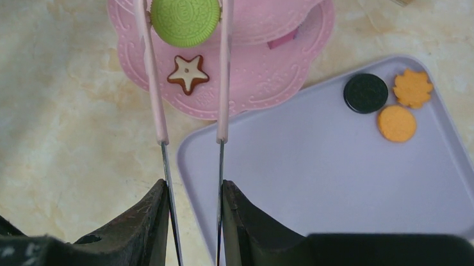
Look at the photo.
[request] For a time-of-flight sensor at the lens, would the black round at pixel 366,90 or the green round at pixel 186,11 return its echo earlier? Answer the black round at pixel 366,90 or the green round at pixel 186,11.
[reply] the green round
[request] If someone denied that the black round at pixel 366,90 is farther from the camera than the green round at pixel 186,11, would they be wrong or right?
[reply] wrong
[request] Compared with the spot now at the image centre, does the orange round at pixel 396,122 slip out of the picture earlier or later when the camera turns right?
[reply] later
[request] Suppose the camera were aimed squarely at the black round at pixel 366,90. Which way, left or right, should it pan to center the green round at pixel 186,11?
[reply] left
